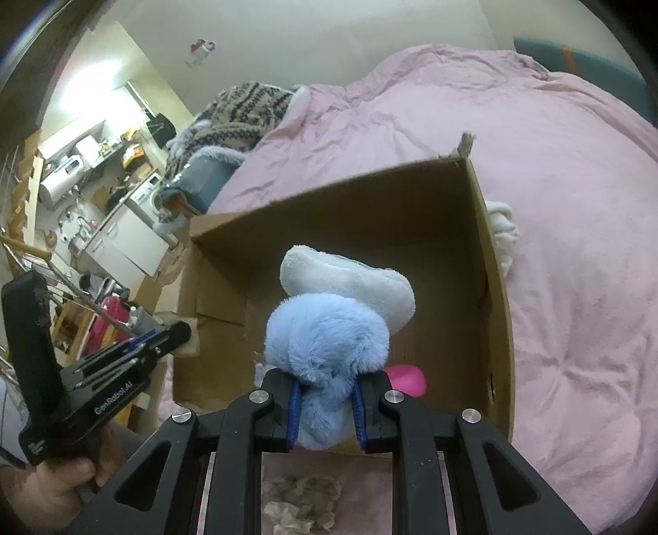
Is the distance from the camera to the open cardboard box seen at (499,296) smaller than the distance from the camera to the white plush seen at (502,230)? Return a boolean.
True
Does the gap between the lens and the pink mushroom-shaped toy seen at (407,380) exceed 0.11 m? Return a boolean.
True
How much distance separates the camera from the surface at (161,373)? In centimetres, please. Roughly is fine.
About 124 cm.
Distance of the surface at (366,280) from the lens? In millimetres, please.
Maybe 113 mm.
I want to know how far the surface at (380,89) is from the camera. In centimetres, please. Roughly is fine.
Close to 95 cm.
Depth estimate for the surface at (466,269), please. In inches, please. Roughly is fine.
The depth is 8 in.
